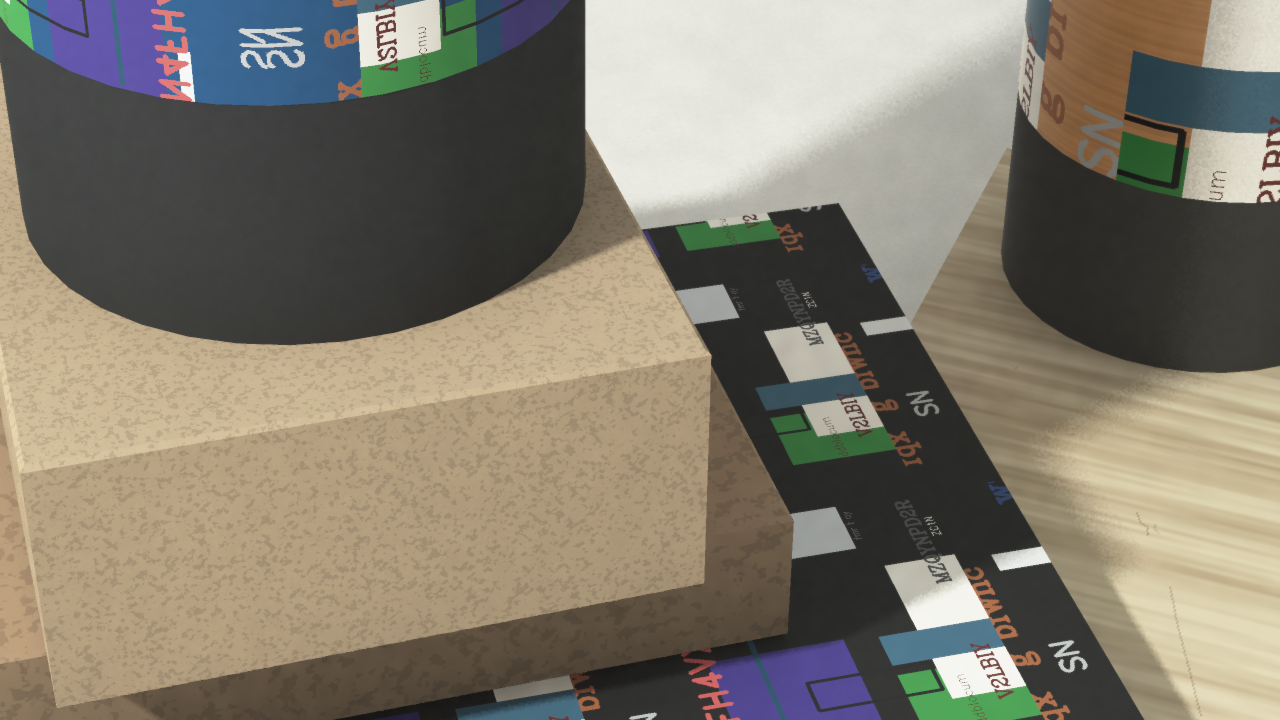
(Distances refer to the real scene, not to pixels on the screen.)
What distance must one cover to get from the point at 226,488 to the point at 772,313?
167 millimetres

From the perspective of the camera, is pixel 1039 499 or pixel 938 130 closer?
pixel 1039 499

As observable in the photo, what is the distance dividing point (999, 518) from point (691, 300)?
0.277 feet

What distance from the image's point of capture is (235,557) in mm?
386

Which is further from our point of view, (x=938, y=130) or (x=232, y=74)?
(x=938, y=130)

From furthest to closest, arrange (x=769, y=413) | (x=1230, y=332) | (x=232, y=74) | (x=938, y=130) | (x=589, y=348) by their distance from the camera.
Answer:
(x=938, y=130) → (x=1230, y=332) → (x=769, y=413) → (x=589, y=348) → (x=232, y=74)

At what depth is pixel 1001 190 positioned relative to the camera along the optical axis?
59.0cm

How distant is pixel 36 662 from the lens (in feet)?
1.325

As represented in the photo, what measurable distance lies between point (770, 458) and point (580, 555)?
86 millimetres

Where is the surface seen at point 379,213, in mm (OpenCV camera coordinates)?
(-37, -21, 380)

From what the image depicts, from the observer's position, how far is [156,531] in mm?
379

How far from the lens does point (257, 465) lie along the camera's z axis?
1.239 feet

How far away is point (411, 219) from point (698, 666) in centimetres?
9.9

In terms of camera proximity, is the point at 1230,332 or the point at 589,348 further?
the point at 1230,332

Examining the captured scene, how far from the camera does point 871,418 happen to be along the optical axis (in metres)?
0.494

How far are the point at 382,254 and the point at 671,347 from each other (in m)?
0.044

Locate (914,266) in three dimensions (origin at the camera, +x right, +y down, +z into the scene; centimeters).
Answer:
(5.8, -2.0, 56.9)

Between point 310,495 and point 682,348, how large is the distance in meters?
0.057

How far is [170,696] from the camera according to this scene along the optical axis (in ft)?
1.362

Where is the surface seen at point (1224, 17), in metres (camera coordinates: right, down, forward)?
(0.106, -0.062, 0.490)

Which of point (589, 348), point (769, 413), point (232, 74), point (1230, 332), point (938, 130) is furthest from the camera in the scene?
point (938, 130)

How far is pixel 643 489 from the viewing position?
1.317 ft

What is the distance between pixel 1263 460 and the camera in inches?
20.19
